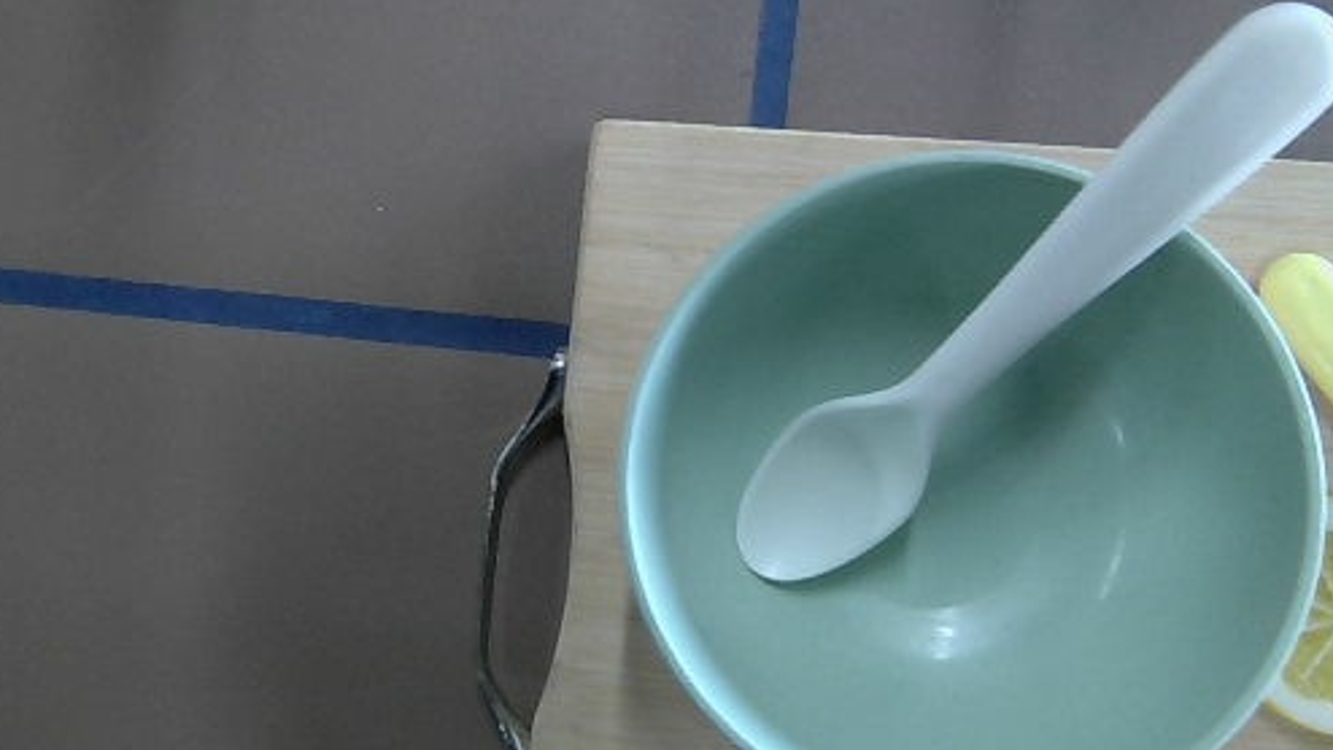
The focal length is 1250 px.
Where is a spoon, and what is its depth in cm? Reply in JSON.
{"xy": [843, 476], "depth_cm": 28.4}
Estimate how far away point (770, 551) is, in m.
0.291
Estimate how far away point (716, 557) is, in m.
0.286
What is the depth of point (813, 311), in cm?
28.7
